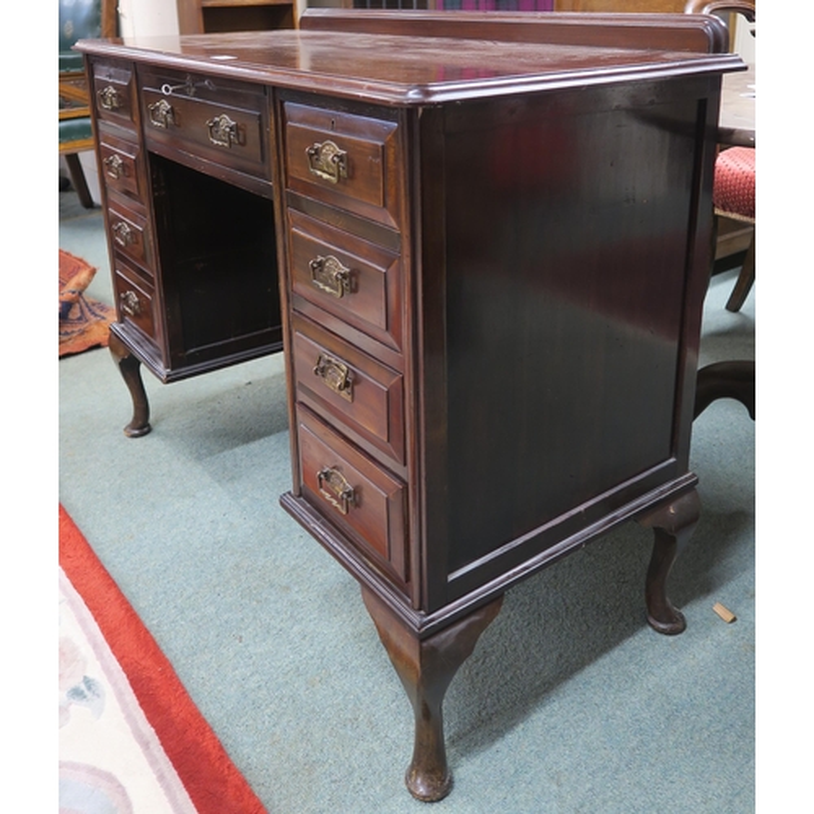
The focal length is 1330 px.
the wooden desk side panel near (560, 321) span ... 0.6 meters.
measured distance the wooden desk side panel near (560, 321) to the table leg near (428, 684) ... 0.5 meters.
